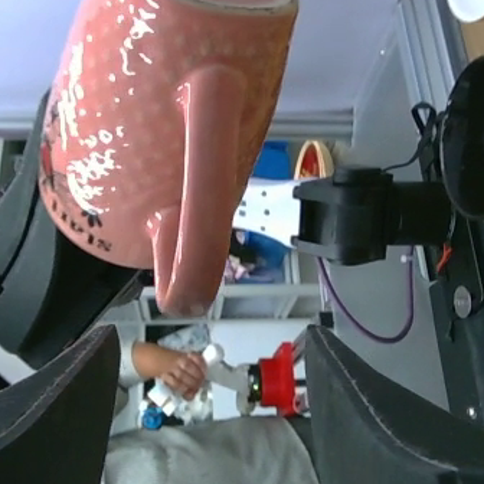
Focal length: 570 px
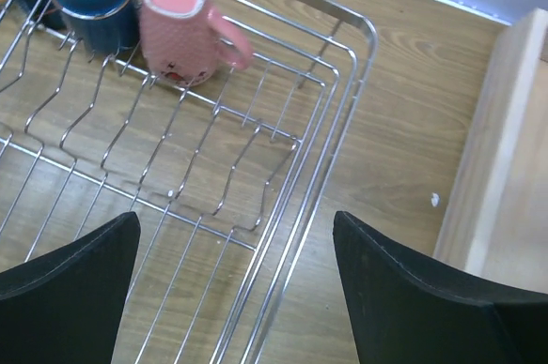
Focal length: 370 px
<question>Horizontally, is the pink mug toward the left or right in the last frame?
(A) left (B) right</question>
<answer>A</answer>
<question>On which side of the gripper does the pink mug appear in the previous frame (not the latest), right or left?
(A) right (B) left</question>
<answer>B</answer>
